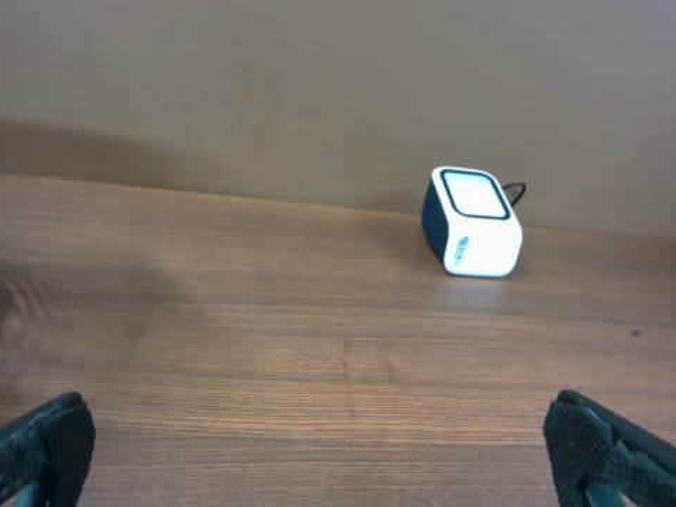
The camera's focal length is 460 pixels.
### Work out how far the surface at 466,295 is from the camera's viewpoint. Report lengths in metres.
0.487 m

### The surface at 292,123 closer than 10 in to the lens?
No

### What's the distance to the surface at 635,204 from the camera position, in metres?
0.693 m

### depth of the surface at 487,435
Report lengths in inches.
12.8 in

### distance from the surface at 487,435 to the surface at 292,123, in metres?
0.425 m

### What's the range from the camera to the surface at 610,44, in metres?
0.571 m

